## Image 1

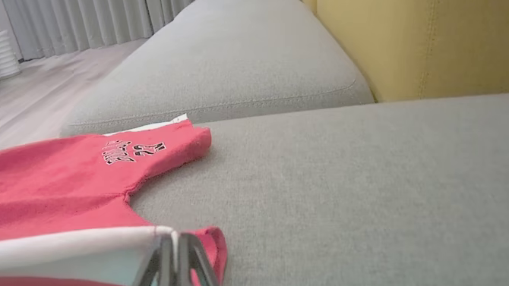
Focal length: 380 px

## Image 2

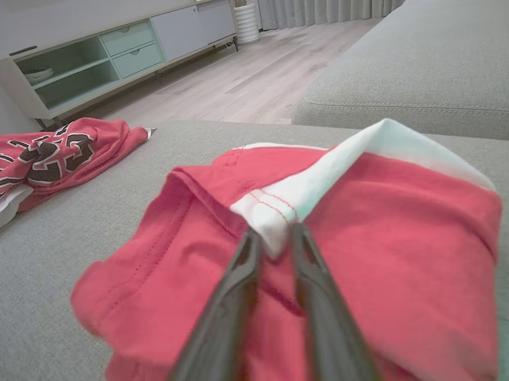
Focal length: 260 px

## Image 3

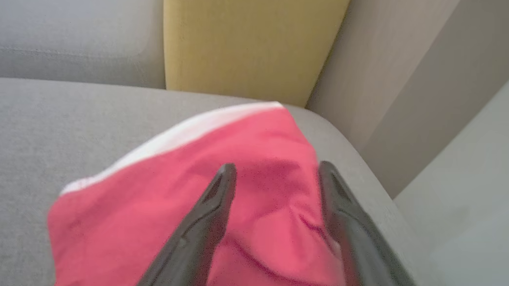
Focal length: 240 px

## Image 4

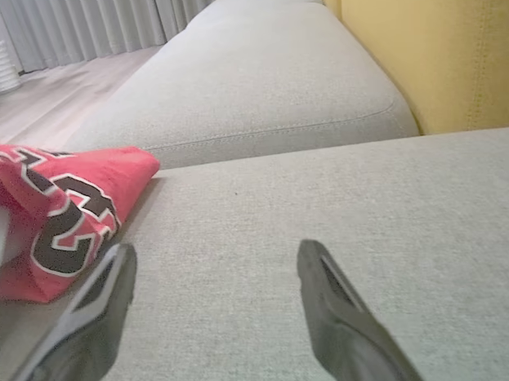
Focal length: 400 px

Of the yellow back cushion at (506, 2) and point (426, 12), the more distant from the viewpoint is point (426, 12).
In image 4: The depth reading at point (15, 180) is 21 cm.
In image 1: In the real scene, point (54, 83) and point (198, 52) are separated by 224 cm, point to point.
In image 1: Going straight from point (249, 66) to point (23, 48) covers 392 cm.
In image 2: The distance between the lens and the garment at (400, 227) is 10 cm.
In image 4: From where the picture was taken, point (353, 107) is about 57 cm away.
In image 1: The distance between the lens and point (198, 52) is 82 cm.
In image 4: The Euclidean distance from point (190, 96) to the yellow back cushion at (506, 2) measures 41 cm.
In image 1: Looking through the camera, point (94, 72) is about 274 cm away.
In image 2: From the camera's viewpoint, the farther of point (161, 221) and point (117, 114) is point (117, 114).
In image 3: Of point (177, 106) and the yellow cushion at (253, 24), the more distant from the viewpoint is the yellow cushion at (253, 24).
